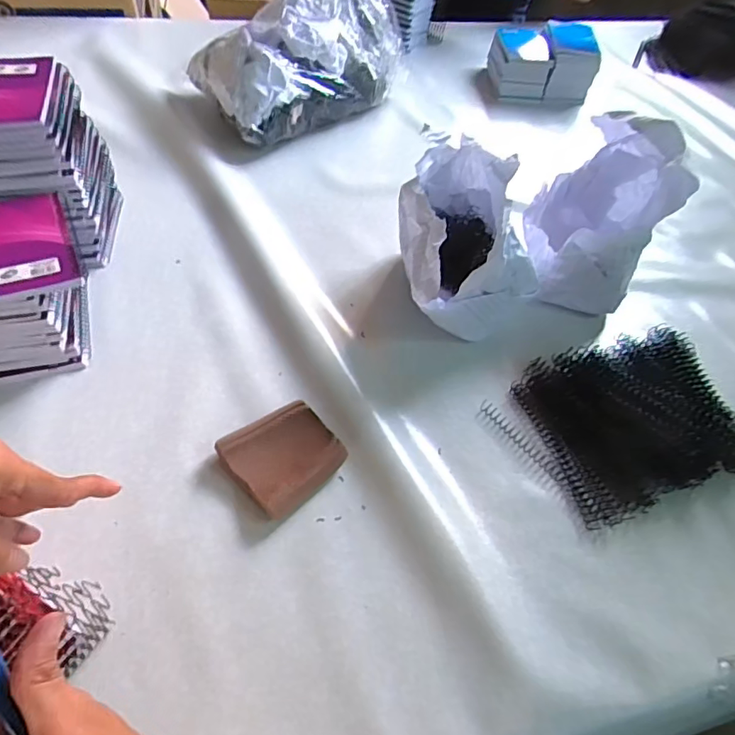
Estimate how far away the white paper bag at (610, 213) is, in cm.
59.3
